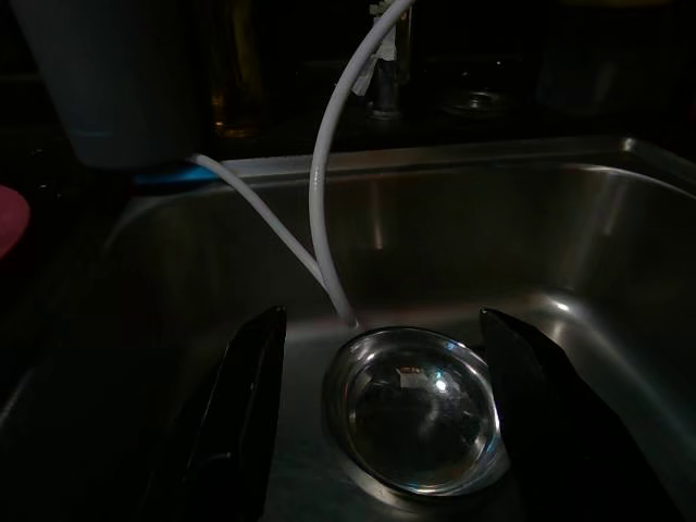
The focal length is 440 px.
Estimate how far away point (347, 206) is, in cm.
42.5
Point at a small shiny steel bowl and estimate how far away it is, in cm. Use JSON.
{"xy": [409, 407], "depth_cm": 38.4}
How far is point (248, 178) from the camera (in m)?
0.408
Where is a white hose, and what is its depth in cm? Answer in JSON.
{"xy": [322, 147], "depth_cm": 30.9}
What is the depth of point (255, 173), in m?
0.409
